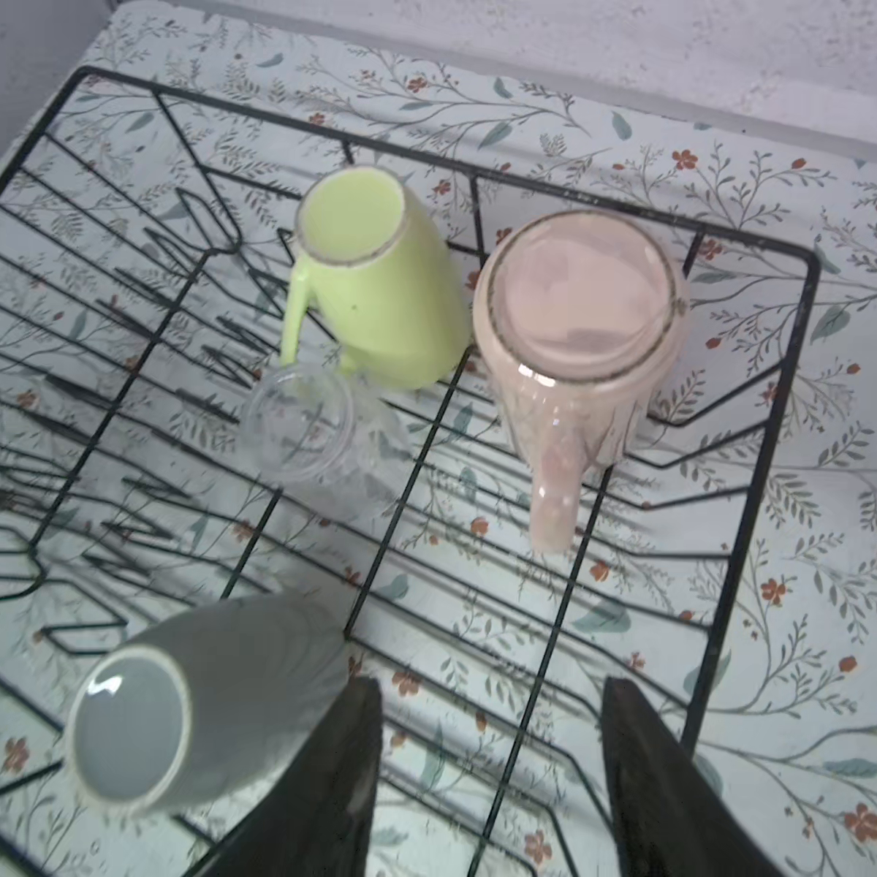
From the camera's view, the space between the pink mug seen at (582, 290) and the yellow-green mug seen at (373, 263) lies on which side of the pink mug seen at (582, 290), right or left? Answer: left
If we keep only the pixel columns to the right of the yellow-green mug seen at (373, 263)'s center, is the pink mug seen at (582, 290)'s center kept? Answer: yes
